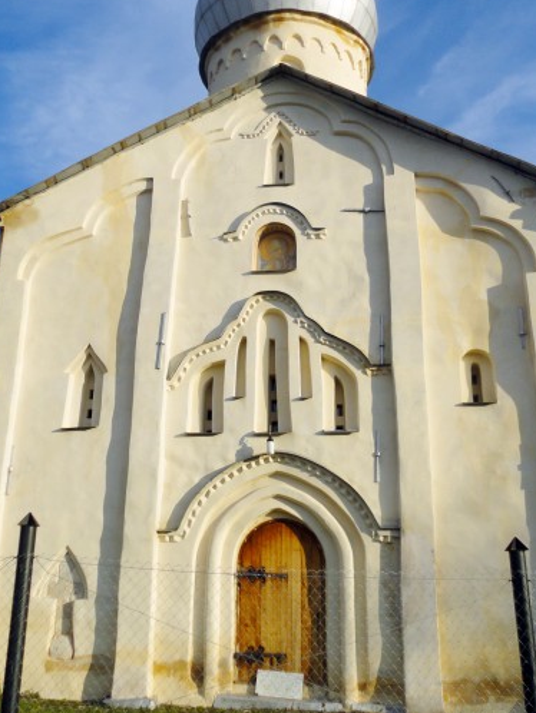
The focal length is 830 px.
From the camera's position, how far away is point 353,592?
403 inches

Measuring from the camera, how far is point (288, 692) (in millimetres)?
10041

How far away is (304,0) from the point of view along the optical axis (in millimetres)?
16726

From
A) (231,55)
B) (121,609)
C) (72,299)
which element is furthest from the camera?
(231,55)

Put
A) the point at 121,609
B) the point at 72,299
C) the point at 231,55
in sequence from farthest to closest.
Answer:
the point at 231,55 → the point at 72,299 → the point at 121,609

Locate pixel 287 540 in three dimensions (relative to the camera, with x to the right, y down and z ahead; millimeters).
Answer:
(251, 2373, 10857)

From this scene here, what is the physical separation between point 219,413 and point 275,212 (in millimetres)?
3129

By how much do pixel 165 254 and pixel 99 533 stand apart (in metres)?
4.07

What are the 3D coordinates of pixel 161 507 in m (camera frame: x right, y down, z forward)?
(-1.39, 1.96, 10.93)

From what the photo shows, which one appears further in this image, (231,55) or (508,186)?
(231,55)

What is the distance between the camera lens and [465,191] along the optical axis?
463 inches

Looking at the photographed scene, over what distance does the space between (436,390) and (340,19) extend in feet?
31.7

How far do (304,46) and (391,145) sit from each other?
18.1 ft

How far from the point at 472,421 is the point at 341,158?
4511mm

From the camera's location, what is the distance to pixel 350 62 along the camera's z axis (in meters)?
17.2

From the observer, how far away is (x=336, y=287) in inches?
459

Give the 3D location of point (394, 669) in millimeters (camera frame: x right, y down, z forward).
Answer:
(1477, 3635, 9852)

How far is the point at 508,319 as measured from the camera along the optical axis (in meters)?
11.1

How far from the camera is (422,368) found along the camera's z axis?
10.8 meters

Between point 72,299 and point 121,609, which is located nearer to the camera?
point 121,609

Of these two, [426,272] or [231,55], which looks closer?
[426,272]

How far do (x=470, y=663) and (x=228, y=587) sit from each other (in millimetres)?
3030

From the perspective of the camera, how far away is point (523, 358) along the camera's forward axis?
10802 mm
